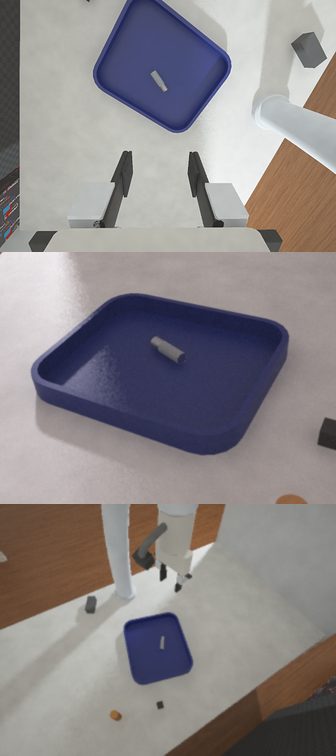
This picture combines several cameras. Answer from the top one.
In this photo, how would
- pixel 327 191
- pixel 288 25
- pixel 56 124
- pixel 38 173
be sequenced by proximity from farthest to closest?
pixel 327 191
pixel 38 173
pixel 56 124
pixel 288 25

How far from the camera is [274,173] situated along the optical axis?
1418 mm

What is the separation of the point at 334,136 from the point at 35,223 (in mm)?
761

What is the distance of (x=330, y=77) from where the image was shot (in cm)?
115.0

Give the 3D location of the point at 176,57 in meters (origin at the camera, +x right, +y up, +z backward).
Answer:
(0.019, 0.150, -0.376)

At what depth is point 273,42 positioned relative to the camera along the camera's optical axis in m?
0.377

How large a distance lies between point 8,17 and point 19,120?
383mm

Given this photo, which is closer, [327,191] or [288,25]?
[288,25]

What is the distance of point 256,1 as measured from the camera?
347mm

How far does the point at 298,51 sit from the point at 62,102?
0.548 metres

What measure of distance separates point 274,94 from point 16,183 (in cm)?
123.3

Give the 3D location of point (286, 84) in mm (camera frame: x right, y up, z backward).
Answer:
(284, 101, -412)

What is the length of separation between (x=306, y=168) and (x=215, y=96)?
149.9cm

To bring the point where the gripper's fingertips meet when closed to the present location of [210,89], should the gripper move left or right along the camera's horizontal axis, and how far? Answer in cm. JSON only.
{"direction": "right", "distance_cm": 10.7}

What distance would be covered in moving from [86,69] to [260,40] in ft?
1.274

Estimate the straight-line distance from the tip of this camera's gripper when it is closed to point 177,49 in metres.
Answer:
0.307

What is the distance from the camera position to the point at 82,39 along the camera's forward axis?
357 millimetres

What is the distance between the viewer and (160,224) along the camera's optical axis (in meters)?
0.560

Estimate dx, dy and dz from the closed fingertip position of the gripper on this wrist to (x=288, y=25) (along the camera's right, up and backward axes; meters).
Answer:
(0.263, 0.245, -0.232)

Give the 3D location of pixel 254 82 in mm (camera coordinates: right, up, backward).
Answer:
(206, 104, -406)

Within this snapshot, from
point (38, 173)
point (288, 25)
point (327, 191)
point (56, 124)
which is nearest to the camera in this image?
point (288, 25)

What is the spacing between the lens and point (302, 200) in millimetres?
1541

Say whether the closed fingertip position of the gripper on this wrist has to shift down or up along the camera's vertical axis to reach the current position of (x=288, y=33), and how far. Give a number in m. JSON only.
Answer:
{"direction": "up", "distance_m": 0.230}

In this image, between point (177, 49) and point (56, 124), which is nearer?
point (177, 49)

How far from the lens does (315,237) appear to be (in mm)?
1735

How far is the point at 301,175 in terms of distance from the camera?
1439 mm
